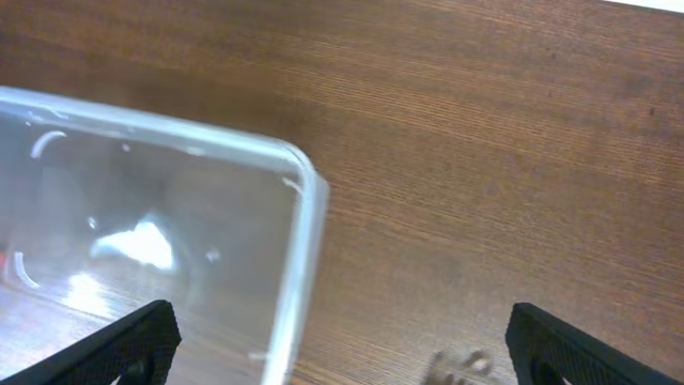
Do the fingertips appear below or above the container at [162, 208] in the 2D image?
below
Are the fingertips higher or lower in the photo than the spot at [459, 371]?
higher
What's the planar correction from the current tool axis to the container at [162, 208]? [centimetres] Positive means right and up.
-18.2, -9.1
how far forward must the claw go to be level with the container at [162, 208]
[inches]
9.5
